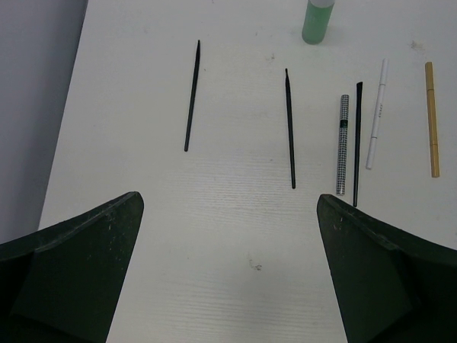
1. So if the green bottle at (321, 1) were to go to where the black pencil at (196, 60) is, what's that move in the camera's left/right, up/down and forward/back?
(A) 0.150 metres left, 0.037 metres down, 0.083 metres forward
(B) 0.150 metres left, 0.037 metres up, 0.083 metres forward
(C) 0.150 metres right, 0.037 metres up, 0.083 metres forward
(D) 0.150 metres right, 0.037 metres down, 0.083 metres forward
(A) 0.150 metres left, 0.037 metres down, 0.083 metres forward
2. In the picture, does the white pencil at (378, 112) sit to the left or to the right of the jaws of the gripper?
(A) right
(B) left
(A) right
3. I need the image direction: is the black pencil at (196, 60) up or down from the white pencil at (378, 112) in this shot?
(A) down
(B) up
(B) up
